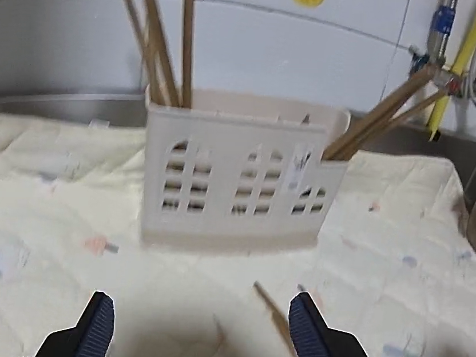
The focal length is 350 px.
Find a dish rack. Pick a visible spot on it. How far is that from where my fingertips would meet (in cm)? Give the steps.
Where the fingertips would meet: at (200, 301), depth ≈ 13.1 cm
Dish rack: at (237, 174), depth ≈ 29.3 cm
Ahead = object depth − fingertip depth = 29.3 − 13.1 = 16.2 cm
Right of the fingertips ≈ 3.0 cm
Down from the fingertips ≈ -6.4 cm
Distance = √(ahead² + right² + down²) = √(16.2² + 3.0² + (-6.4)²) = 17.7 cm
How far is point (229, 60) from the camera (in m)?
0.372
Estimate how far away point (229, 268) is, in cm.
33.0
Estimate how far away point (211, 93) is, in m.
0.311
